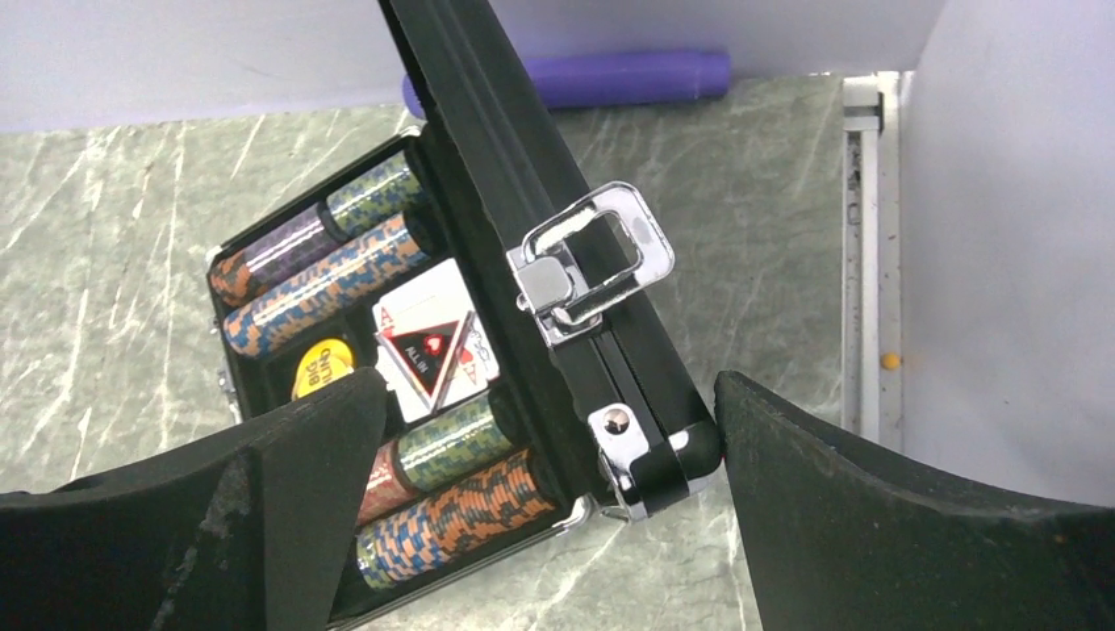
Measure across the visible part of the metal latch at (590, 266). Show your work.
Real size: about 2.7 cm
Endpoints: (556, 214), (614, 304)
Apparent size = sqrt((614 - 556)^2 + (304 - 214)^2) = 107 px
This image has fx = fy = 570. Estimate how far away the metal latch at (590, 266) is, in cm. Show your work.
Depth = focal length * real size / apparent size = 570 * 2.7 / 107 = 14.4 cm
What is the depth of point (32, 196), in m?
0.572
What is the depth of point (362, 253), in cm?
39.2
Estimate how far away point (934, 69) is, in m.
0.316
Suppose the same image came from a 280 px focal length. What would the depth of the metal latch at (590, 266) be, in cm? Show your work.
Depth = focal length * real size / apparent size = 280 * 2.7 / 107 = 7.1 cm
